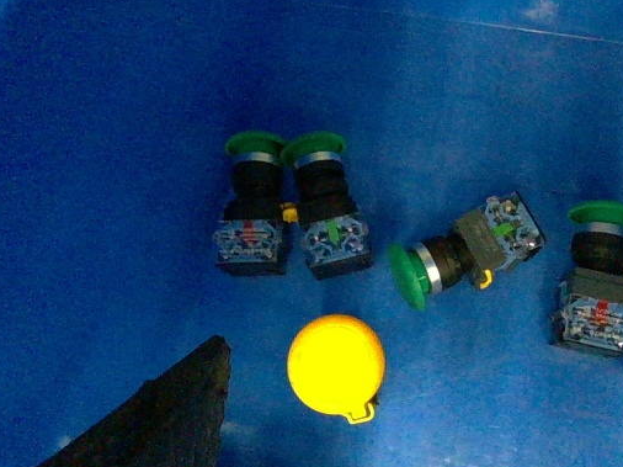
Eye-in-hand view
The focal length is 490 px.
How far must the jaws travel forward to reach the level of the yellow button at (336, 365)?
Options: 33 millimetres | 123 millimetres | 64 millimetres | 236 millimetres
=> 64 millimetres
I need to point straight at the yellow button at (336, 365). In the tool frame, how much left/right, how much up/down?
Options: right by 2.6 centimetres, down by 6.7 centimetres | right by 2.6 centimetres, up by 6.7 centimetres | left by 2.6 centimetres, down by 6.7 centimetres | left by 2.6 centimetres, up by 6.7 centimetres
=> left by 2.6 centimetres, down by 6.7 centimetres
